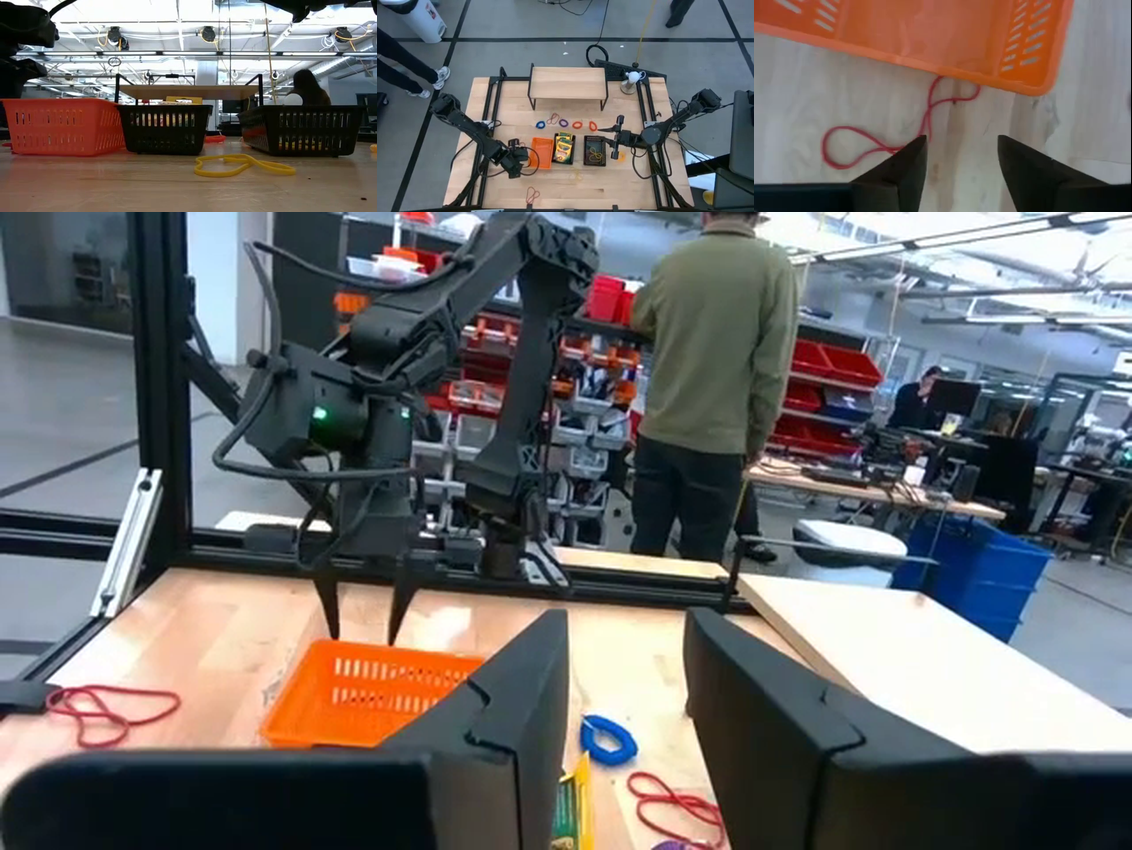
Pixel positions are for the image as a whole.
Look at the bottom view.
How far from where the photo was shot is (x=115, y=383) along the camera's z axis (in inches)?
168.66

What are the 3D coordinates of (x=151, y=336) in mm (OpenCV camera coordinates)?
(-390, -182, 527)

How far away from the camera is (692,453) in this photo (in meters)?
1.522

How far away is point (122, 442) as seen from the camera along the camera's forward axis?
318.3 cm

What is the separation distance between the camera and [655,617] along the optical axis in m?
0.722

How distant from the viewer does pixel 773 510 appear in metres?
3.418

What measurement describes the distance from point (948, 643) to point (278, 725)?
1.585 ft

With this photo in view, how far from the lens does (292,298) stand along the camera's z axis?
3336 mm

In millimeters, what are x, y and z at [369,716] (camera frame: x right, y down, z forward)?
(-158, 145, 449)

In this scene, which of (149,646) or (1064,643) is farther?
(1064,643)

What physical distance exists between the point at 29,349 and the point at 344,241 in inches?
125.13

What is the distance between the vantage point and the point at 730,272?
4.593 feet

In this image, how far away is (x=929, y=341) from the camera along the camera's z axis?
4.677m

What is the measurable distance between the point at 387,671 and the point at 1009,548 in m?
3.310

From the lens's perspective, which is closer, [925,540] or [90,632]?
[90,632]

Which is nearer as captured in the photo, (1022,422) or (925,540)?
(925,540)

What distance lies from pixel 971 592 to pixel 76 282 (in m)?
6.244
